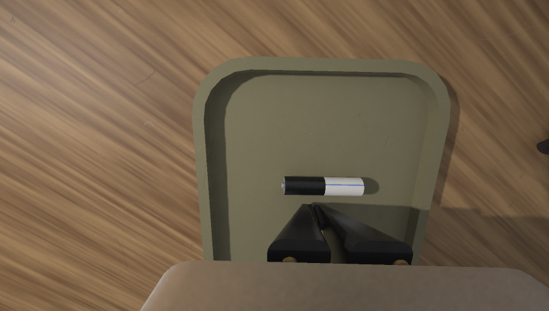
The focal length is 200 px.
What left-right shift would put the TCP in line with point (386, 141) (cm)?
4.1 cm to the right, approximately.
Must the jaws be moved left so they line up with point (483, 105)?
no
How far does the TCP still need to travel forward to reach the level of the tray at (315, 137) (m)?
0.006 m forward.
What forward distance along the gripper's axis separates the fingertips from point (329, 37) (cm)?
1.1 cm along the approach axis.
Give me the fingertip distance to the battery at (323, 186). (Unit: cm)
About 1.7 cm straight-line.
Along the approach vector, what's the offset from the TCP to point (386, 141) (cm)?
About 0.8 cm.
